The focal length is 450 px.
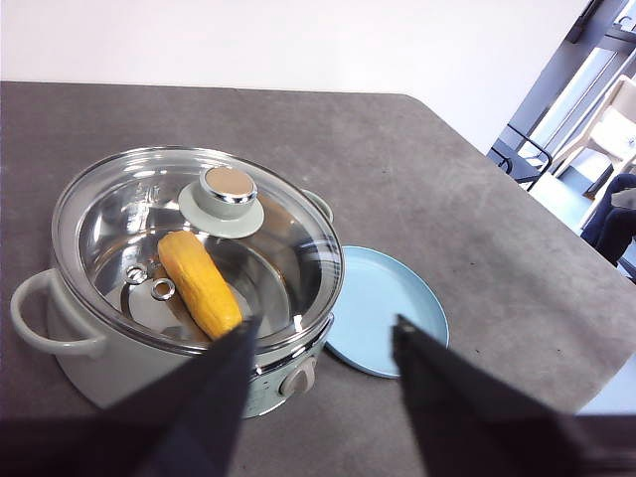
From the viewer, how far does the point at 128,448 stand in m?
0.063

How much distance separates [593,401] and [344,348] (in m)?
0.363

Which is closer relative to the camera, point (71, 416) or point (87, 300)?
point (87, 300)

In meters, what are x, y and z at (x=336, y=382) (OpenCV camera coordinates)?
(0.012, 0.154, 0.486)

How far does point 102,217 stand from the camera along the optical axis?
391 mm

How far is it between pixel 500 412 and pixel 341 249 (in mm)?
354

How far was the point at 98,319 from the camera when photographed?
0.992ft

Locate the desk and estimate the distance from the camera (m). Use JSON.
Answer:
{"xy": [417, 168], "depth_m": 0.923}

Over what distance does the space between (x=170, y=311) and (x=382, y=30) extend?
829 millimetres

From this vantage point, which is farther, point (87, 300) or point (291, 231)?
point (291, 231)

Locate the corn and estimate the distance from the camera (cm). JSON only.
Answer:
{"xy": [200, 283], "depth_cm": 41.6}

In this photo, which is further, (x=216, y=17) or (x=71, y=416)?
(x=216, y=17)

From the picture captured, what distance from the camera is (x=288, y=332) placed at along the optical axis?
34.7 cm

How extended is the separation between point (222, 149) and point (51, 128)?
234 mm

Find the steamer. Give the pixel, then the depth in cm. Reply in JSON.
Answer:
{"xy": [88, 348], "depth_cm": 30.5}

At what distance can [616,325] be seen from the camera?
75.7 centimetres

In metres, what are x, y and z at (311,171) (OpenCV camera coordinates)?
(-0.024, -0.116, 0.774)

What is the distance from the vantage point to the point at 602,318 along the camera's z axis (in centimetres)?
75.8

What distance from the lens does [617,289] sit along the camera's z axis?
0.846 meters

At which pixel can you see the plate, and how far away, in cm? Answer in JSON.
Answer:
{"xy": [384, 298], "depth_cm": 59.4}

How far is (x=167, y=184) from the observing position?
44.2 centimetres
